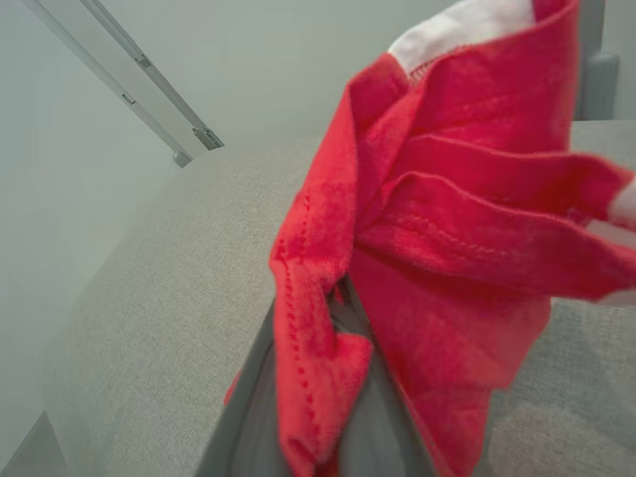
What's the camera depth reading for pixel [604, 364], in inches?
6.1
What's the depth to pixel [162, 387], in inches?
11.6
Camera distance of pixel [152, 446], in inches?
10.4
From the camera, how far is pixel [112, 460], in inches?
11.3
Measure how much further back pixel [108, 162] is relative to pixel [0, 325]. (Unit: inches)
6.4
What distance separates pixel [112, 460] from pixel [604, 364], in inches?
15.0
Depth estimate for pixel [341, 60], please. (Unit: inches)
24.7
